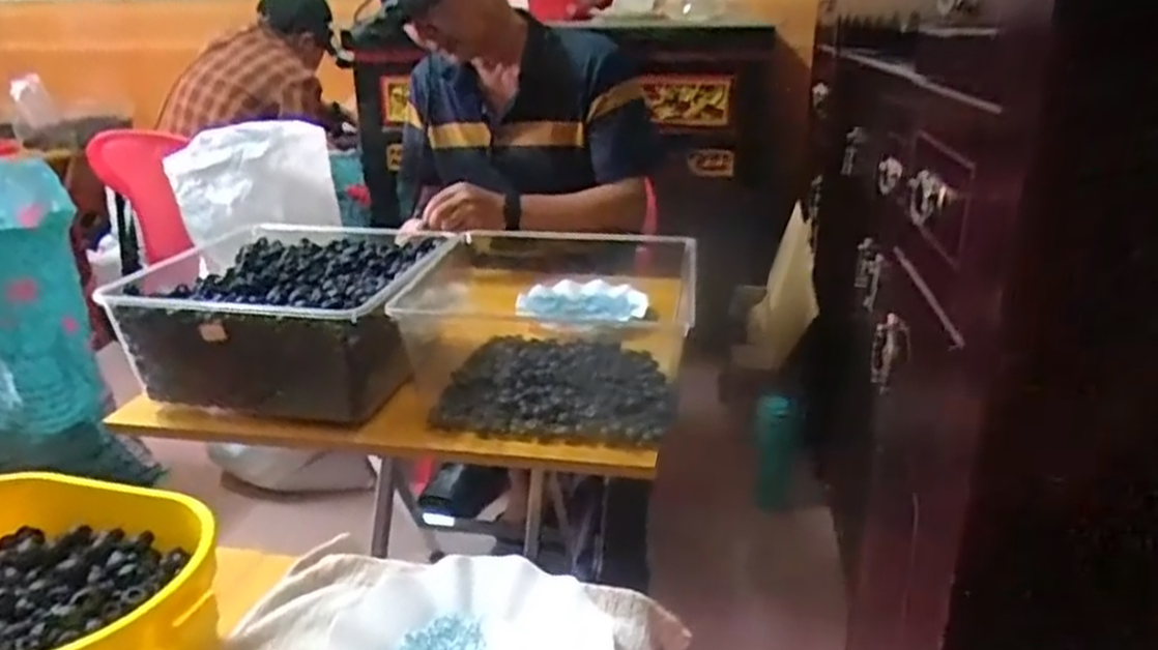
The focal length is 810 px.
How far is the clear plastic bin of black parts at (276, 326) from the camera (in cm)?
96.5
